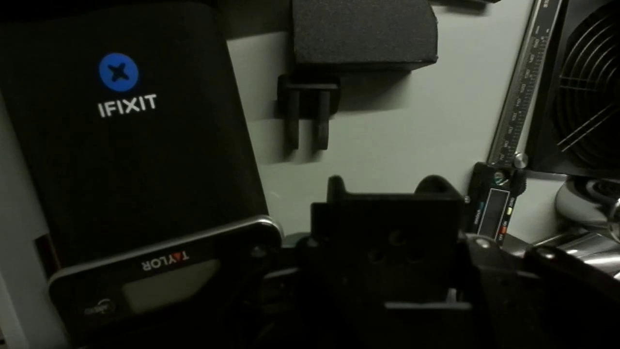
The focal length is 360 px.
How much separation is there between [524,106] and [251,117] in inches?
7.56

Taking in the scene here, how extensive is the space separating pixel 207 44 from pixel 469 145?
192 mm

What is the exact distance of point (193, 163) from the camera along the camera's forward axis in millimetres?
222

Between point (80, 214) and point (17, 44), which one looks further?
point (80, 214)

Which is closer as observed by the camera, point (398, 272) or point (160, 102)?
point (398, 272)

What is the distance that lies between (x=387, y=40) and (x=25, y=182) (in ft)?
0.80

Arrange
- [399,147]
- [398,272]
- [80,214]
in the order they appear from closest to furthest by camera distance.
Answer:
[398,272] → [80,214] → [399,147]

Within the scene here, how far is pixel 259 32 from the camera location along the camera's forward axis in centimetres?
23.5

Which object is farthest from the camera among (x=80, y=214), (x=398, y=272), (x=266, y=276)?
(x=80, y=214)

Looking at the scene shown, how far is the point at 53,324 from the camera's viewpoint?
0.23m

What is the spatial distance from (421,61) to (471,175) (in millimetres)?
107

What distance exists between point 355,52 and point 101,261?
0.20 m

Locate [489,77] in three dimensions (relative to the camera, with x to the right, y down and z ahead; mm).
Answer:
(126, -70, 251)

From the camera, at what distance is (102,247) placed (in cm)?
22.4

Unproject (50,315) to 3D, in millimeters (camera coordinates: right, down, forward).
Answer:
(-168, 90, 230)

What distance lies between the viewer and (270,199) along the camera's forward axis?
25.9 centimetres

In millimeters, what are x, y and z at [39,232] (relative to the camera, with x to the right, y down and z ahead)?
(-179, 37, 234)

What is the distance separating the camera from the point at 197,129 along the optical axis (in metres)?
0.22

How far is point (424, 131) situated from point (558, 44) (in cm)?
10.6

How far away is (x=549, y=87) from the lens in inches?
9.70

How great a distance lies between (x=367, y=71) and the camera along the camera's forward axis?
0.769 feet

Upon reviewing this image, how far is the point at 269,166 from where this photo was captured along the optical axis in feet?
0.83

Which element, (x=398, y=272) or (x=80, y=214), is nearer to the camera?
(x=398, y=272)
